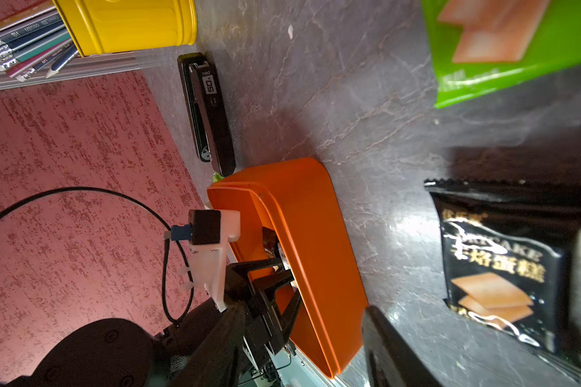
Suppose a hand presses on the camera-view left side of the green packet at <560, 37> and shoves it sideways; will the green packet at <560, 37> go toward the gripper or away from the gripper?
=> Away from the gripper.
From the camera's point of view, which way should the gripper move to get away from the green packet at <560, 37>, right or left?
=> Left.
